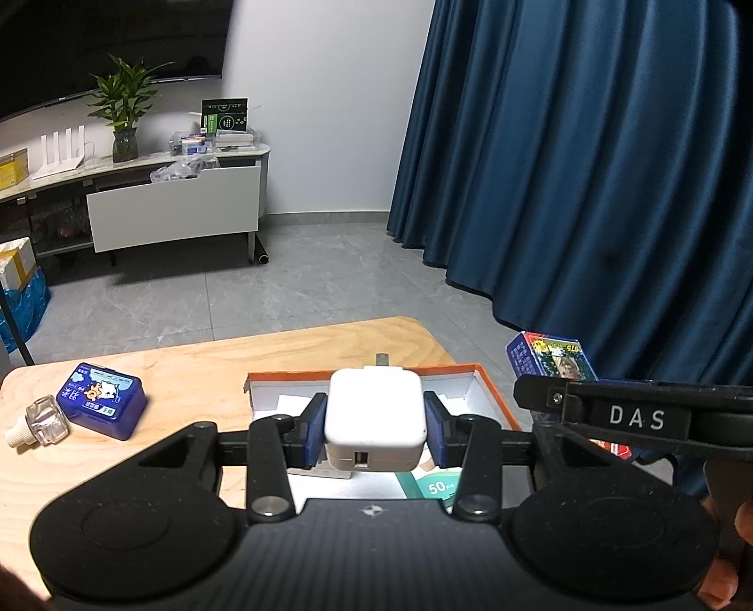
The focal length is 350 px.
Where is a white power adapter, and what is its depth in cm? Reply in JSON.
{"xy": [375, 414], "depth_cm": 13.0}
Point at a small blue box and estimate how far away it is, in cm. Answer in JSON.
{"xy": [101, 400], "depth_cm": 24.3}
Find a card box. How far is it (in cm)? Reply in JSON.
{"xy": [551, 357], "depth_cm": 18.3}
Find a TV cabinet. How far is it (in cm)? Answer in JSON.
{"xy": [174, 207], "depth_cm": 96.8}
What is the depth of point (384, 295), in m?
1.312
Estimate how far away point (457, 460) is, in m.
0.100
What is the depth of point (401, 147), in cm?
165.6
